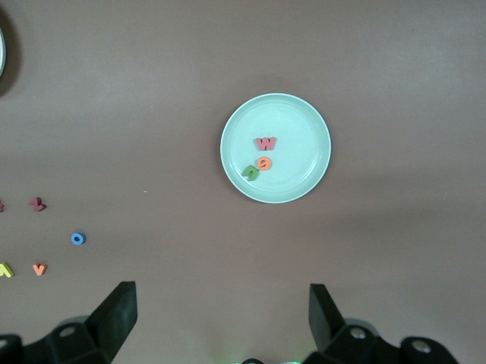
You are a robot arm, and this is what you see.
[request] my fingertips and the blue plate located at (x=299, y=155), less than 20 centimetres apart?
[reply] Nope
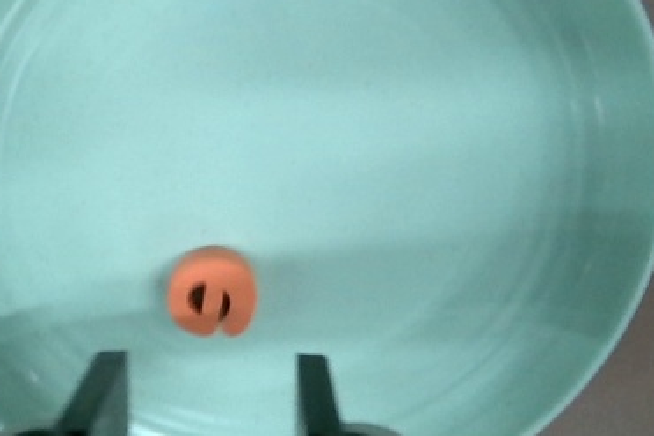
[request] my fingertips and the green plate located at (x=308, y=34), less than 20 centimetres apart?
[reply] Yep
